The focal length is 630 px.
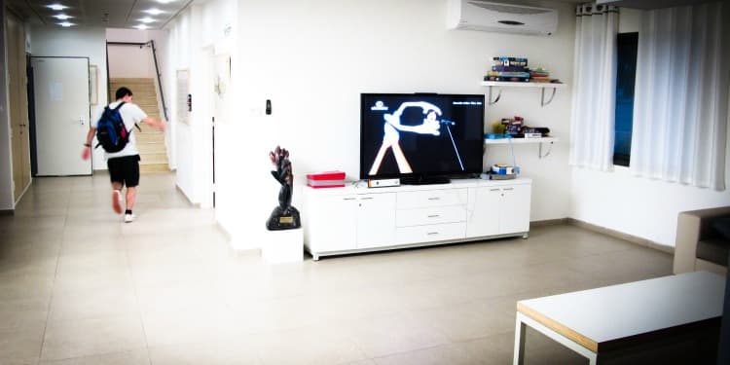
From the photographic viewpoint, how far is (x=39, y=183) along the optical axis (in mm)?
9586

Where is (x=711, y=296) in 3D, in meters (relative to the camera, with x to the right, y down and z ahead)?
(1.87, 0.62, 3.40)

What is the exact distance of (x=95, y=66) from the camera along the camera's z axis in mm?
10711

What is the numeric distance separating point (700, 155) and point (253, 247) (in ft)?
13.4

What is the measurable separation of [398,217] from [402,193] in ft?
0.75

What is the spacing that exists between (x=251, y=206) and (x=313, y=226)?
25.1 inches

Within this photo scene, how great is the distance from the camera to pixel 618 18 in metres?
6.43

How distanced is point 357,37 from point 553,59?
235cm

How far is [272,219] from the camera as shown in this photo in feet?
17.5

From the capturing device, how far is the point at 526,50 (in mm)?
6664

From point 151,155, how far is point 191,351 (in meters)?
8.63

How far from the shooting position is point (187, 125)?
27.1 feet

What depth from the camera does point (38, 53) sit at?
407 inches

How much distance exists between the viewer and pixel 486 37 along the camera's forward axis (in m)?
6.43

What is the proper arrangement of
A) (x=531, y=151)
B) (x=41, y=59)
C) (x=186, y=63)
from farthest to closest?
(x=41, y=59), (x=186, y=63), (x=531, y=151)

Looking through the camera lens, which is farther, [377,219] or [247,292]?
[377,219]

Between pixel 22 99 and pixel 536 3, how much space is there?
6.76 metres

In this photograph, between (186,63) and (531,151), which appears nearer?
(531,151)

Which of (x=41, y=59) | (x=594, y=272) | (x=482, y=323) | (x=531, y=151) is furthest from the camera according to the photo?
(x=41, y=59)

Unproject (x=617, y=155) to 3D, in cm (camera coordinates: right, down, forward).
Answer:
(267, -29, 665)

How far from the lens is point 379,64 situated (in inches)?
233

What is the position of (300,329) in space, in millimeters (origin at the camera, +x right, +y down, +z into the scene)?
(-404, 918, 3924)
